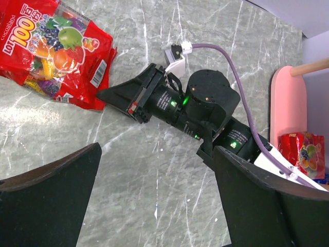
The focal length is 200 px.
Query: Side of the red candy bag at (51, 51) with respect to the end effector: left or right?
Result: left
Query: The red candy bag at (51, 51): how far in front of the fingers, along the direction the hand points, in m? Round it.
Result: approx. 0.20 m
